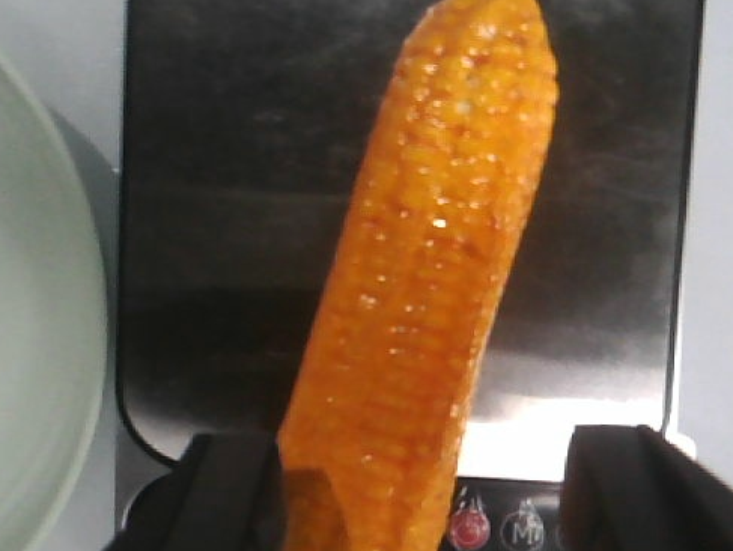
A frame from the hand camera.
Along the camera's viewing axis, the point at (577, 83) is 174 millimetres out.
The range from the camera to the point at (596, 74) is 174 millimetres.
The image puts the point at (17, 23) at a depth of 221 millimetres.
Looking at the point at (253, 291) and the point at (608, 468), what sits nearer the lens is the point at (608, 468).
The camera sees the point at (273, 181) at a depth of 181 millimetres.
The point at (116, 283) lies at roughly 194 millimetres from the camera.
